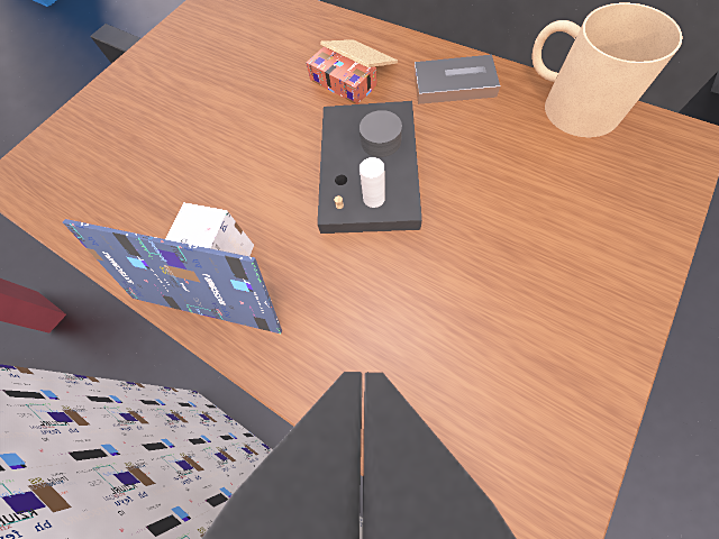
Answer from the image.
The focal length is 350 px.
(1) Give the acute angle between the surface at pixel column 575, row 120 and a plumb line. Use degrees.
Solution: 1 degree.
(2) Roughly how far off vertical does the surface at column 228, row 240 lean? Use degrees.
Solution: 0 degrees.
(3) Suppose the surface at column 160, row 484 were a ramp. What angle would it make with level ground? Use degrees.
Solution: 90 degrees.
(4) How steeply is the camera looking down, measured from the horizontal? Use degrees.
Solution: 67 degrees.
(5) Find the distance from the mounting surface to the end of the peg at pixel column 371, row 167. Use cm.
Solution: 5.1cm.
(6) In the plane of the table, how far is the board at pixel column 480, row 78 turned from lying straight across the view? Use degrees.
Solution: 2 degrees.
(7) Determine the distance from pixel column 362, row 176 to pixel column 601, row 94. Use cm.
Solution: 26.7cm.
